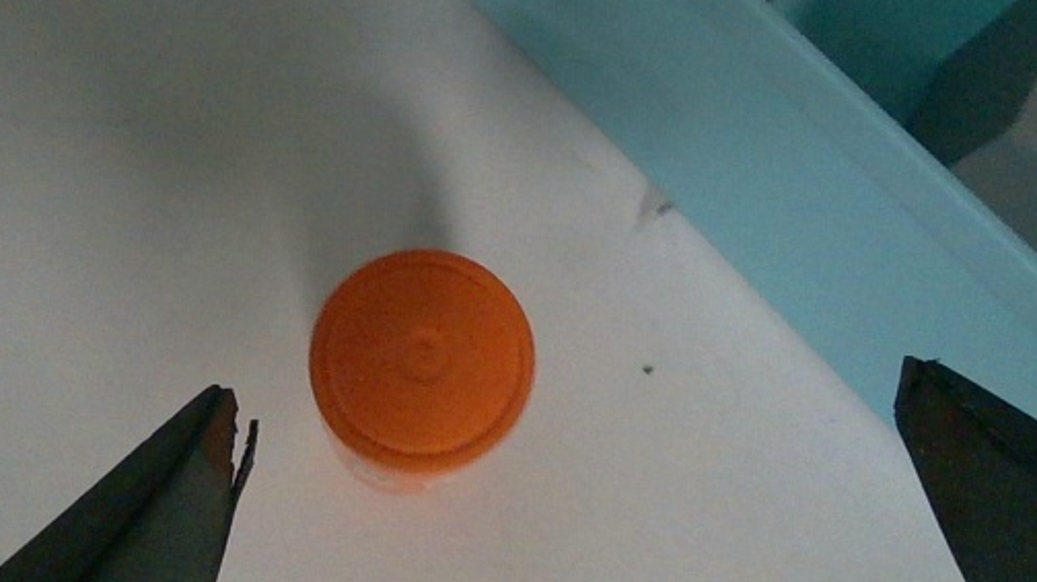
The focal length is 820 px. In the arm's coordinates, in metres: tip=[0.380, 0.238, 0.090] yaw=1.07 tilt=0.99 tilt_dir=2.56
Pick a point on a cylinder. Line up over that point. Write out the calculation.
Cylinder: pixel (422, 365)
Going straight down, the gripper lands at: (465, 473)
Offset right in the picture ~ -0.009 m
Offset up in the picture ~ 0.021 m
Picture right, in the arm's axes = (cos(yaw), sin(yaw)) = (cos(1.07), sin(1.07)) = (0.480, 0.877)
Picture up, in the arm's axes = (-sin(yaw), cos(yaw)) = (-0.877, 0.480)
Move = offset right * picture right + offset up * picture up = -0.009 * (0.480, 0.877) + 0.021 * (-0.877, 0.480) = (-0.023, 0.002) m
Goal = tip + move = (0.380, 0.238) + (-0.023, 0.002) = (0.357, 0.240) m
Length of the move = sqrt((-0.023)**2 + 0.002**2) = 0.023 m
Lined up before moving (within 0.02 m)? 0.023 >= 0.02, so no
